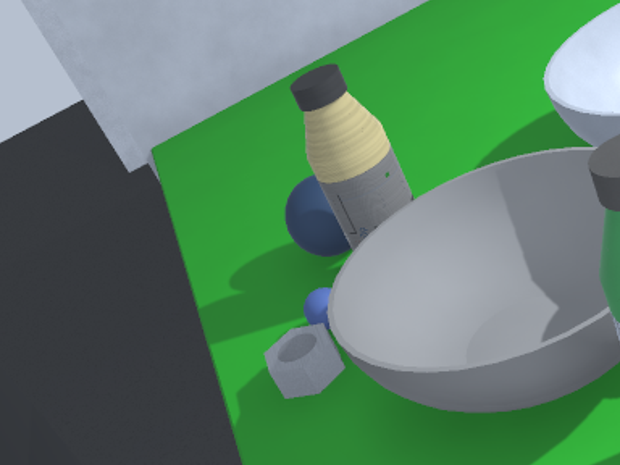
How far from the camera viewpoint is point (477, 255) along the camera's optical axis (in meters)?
0.503

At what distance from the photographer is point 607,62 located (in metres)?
0.597

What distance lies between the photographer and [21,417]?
107.9 centimetres

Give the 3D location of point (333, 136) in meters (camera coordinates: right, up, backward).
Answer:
(0.014, 0.053, -0.513)

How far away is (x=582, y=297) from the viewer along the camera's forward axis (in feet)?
1.503

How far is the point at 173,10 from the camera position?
995mm

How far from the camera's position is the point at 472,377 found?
0.359m

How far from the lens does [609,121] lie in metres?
0.476

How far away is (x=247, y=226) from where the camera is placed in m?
0.737

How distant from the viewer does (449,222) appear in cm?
50.6
